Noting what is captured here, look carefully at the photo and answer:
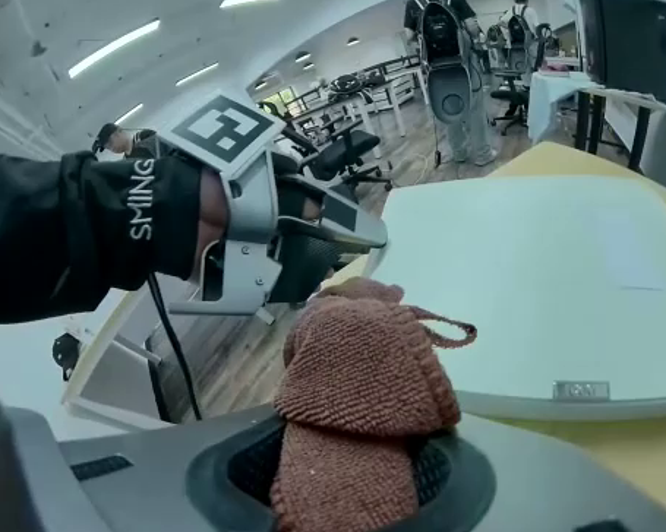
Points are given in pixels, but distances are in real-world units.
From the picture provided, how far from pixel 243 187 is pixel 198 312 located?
78 mm

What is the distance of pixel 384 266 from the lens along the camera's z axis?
201mm

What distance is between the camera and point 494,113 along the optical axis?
2.194 m

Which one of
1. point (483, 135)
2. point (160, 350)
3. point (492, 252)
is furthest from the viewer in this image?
point (160, 350)

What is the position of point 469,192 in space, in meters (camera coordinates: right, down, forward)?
(0.150, -0.085, 0.217)

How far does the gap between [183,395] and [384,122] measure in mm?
4552

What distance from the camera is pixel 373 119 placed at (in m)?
3.926

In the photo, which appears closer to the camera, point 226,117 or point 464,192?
point 226,117

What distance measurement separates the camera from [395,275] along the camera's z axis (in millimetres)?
188

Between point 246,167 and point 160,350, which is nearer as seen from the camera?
point 246,167

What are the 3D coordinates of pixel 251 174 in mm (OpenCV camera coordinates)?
(-50, -57, 129)

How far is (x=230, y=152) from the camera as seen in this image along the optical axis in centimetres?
12.3

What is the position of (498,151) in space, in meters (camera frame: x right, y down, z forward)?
(1.498, -1.097, 1.634)

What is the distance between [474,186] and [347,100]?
2456 millimetres

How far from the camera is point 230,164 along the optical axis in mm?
121

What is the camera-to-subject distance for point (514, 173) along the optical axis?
0.997 feet

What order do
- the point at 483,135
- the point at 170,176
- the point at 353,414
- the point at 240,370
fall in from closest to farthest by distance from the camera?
1. the point at 353,414
2. the point at 170,176
3. the point at 240,370
4. the point at 483,135

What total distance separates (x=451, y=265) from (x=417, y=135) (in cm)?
305.3

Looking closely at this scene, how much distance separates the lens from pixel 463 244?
0.580ft

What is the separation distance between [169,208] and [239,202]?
0.148 feet

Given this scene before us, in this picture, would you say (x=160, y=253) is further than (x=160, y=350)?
No

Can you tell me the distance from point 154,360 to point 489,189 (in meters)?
2.399

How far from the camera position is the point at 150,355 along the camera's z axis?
5.055ft
